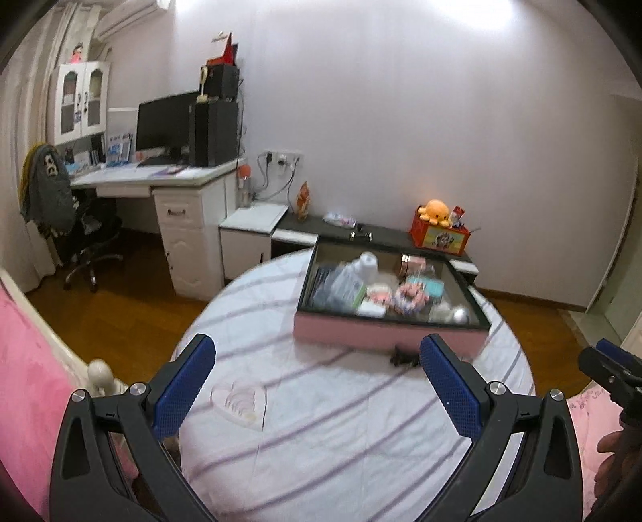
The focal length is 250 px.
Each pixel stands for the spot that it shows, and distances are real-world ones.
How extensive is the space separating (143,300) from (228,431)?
1.446 m

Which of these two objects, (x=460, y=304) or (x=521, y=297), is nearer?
(x=460, y=304)

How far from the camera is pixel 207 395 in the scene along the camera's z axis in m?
0.237

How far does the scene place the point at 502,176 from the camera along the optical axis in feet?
4.012

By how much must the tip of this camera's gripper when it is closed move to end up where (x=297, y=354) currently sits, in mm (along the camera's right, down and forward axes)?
(-23, 83, 179)

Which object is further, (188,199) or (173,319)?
(173,319)

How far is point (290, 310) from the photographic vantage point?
37.9cm

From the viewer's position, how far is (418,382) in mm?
281

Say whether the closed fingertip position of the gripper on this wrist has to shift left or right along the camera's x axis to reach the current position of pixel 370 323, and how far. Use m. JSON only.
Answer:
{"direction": "right", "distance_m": 0.069}

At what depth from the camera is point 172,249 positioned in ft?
3.898

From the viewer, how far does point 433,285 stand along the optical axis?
1.324 feet

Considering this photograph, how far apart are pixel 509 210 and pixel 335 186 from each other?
1265 mm

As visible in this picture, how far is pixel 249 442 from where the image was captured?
0.199m

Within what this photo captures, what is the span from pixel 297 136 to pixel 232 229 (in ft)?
2.172

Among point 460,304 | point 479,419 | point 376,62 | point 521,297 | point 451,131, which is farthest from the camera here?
point 521,297

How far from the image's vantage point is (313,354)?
0.312 meters

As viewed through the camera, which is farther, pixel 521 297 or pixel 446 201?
pixel 521 297

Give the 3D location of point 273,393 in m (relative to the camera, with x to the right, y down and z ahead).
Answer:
(-0.047, 0.148, 0.254)

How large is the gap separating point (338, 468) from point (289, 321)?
8.67 inches

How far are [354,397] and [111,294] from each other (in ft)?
5.655

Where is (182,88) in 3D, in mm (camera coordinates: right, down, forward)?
(-900, -1199, 1183)

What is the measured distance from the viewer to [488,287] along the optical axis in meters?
1.655

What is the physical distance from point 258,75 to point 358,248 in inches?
52.58

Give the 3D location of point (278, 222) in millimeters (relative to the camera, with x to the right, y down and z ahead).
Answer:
(-206, -235, 1362)

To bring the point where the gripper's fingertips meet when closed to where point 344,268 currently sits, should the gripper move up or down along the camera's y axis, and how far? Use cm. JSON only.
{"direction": "up", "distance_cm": 2.8}

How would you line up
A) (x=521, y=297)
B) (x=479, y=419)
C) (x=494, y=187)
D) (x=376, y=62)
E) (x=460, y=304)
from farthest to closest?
(x=521, y=297) → (x=494, y=187) → (x=376, y=62) → (x=460, y=304) → (x=479, y=419)

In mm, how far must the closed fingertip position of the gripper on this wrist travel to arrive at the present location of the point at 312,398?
173
